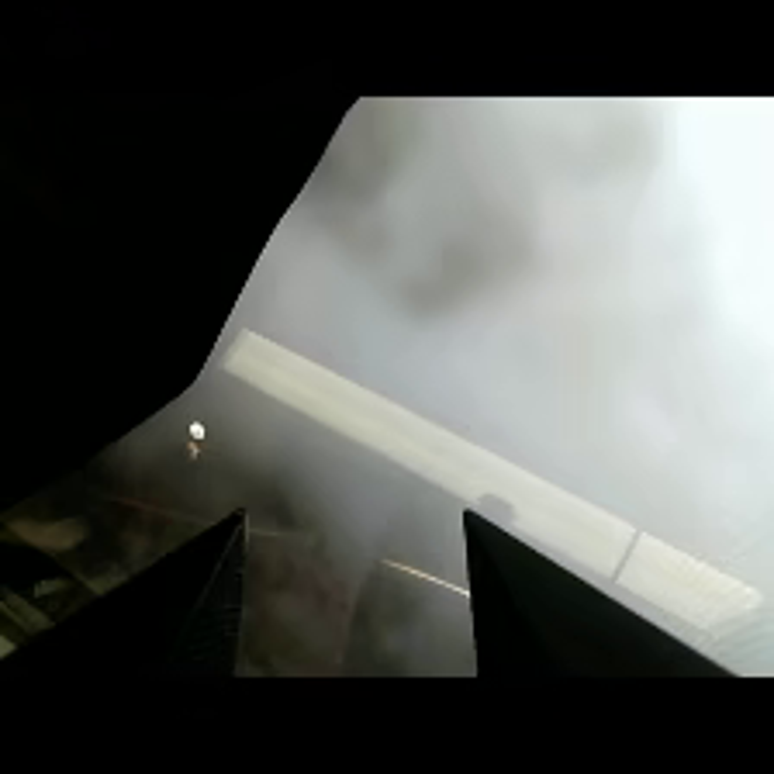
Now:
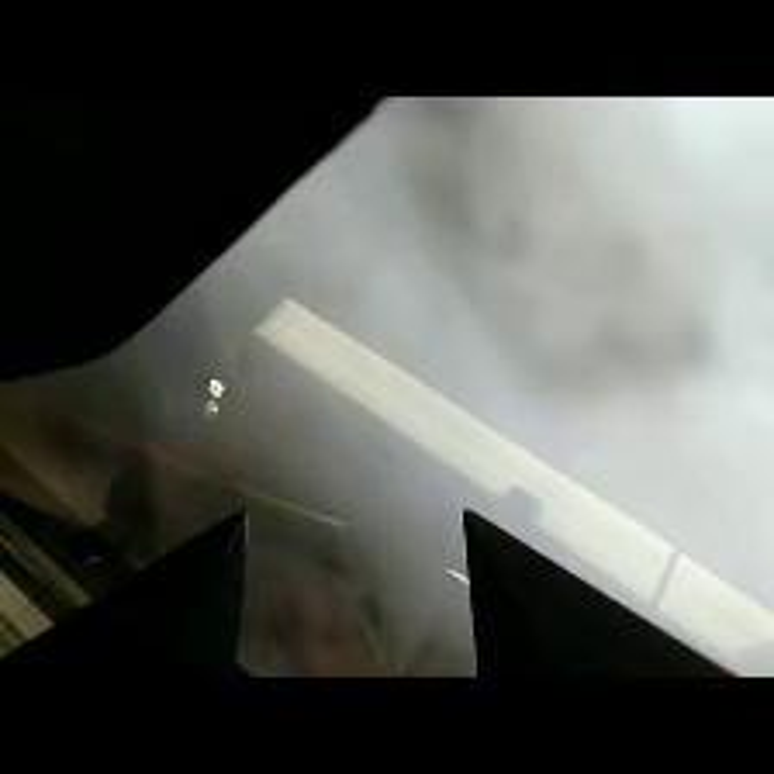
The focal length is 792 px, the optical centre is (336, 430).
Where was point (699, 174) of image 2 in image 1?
[544, 181]
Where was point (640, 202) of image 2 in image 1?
[500, 210]
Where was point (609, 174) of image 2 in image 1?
[471, 188]
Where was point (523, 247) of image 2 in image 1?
[407, 259]
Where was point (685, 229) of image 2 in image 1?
[540, 230]
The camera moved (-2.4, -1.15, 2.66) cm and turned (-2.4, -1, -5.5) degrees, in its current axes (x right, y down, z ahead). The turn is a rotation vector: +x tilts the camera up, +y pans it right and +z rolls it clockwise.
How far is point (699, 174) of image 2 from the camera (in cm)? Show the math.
Same point in image 1: (544, 181)
Lens distortion: small
With the camera's turn undone = (544, 181) rotated by (2.4, 1, 5.5) degrees = (587, 165)
Disparity in x = 587 - 699 = -112 px
Pixels from centre = 587 - 336 = 251 px
Depth = (focal length × move right - pixels from centre × move ahead) / disparity = (792 × (-2.4) - 251 × 2.66) / (-112) = (-1900.8 - 667.66) / (-112) = -2568.46 / (-112) = 22.9 cm
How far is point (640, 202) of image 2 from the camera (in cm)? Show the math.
Same point in image 1: (500, 210)
Lens distortion: small
With the camera's turn undone = (500, 210) rotated by (2.4, 1, 5.5) degrees = (539, 191)
Disparity in x = 539 - 640 = -101 px
Pixels from centre = 539 - 336 = 203 px
Depth = (focal length × move right - pixels from centre × move ahead) / disparity = (792 × (-2.4) - 203 × 2.66) / (-101) = (-1900.8 - 539.98) / (-101) = -2440.78 / (-101) = 24.2 cm
